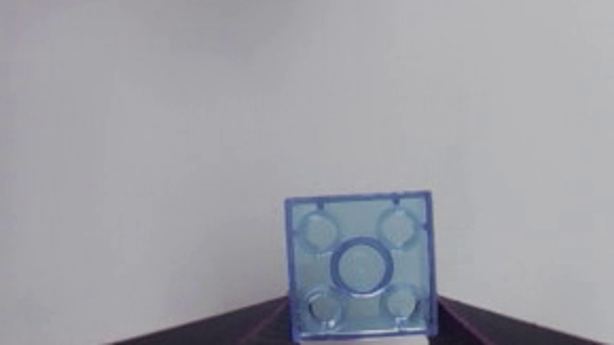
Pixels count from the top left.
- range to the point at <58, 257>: 7.0 in.
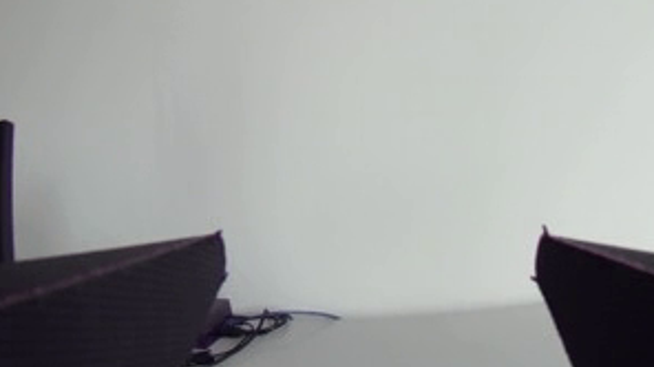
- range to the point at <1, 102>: 44.1 in.
